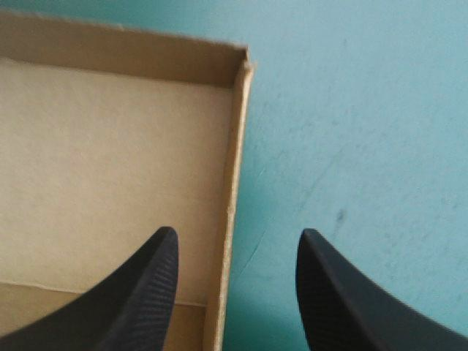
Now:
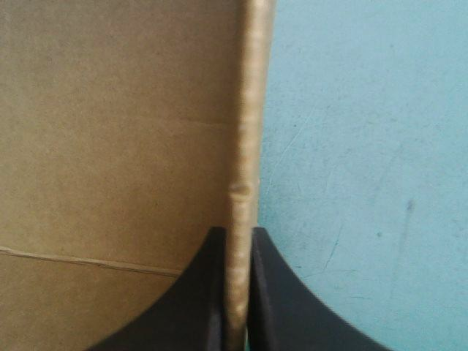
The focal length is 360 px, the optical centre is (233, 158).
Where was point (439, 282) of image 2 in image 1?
hidden
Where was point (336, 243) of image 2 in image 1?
[257, 251]
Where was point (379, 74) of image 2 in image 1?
[324, 68]
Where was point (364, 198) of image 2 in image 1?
[292, 205]
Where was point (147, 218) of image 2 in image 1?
out of view
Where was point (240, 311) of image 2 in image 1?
moved
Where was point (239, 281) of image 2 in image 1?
moved
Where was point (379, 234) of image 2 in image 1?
hidden
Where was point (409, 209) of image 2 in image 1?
[339, 220]
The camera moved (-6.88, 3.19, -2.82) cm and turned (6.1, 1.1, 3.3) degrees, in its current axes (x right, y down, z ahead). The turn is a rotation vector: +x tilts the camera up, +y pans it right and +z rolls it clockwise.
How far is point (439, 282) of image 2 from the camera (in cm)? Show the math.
In image 1: hidden, so can't triangulate
Depth by eye: about 30.8 cm
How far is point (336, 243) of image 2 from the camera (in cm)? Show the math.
In image 1: (257, 251)
Lens distortion: small
Without the rotation = (257, 251) rotated by (-6.1, -1.1, -3.3) degrees = (257, 292)
Parallax in x = 257 - 336 = -79 px
Pixels from centre = 257 - 233 = 24 px
Depth = (focal length * move right - pixels from centre * move ahead) / parallax = (360 * (-6.88) - 24 * (-2.82)) / (-79) = (-2476.8 - (-67.68)) / (-79) = -2409.12 / (-79) = 30.5 cm
